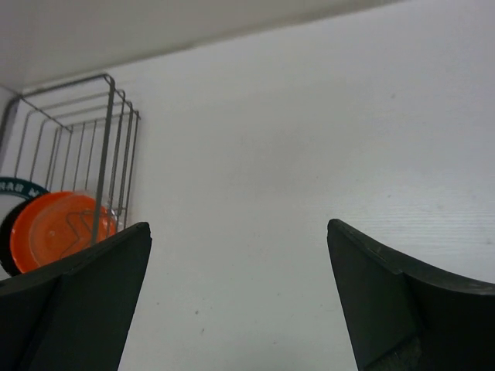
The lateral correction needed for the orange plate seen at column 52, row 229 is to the left.
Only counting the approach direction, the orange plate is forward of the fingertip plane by 0.165 m.
